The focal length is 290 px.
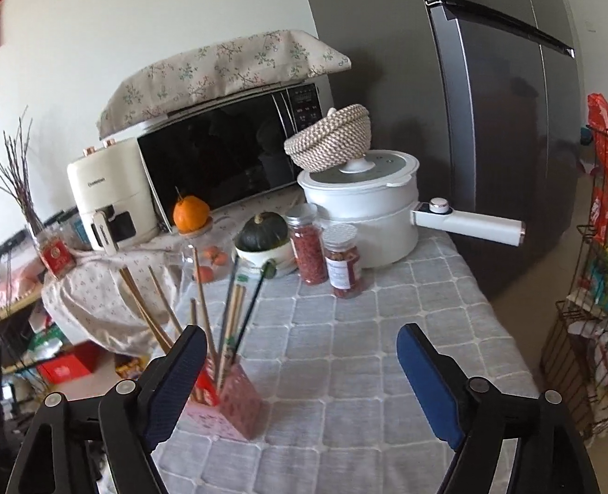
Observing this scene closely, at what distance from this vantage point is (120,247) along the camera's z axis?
2.133 feet

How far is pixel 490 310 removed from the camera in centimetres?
36.9

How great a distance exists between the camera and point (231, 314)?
0.835ft

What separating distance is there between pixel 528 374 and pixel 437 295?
20.6 centimetres

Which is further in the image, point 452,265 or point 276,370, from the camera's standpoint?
point 452,265

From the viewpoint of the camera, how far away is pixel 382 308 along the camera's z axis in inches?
17.47

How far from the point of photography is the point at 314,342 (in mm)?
417

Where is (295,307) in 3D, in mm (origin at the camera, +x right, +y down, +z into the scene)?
(-14, 107, 493)

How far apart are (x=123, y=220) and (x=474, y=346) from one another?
79.7cm

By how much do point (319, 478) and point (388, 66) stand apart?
0.803m

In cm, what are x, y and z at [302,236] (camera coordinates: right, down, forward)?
(-0.3, -1.9, 48.9)

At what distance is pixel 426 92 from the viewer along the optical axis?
0.516 m

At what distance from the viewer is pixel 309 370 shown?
37.3 centimetres

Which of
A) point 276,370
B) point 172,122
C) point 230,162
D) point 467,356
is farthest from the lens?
point 230,162

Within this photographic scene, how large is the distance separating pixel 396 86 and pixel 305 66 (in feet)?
0.740

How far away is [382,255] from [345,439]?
0.324 m

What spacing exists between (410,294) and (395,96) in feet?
1.591

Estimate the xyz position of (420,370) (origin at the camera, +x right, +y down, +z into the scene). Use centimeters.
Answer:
(3.8, 4.0, 8.2)

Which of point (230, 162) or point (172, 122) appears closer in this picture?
point (172, 122)

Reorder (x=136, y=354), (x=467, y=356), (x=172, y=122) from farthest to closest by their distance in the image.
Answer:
(x=136, y=354) > (x=172, y=122) > (x=467, y=356)

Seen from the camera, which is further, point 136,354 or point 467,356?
point 136,354

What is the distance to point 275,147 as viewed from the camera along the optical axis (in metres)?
0.658

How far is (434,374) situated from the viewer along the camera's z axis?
0.073 m
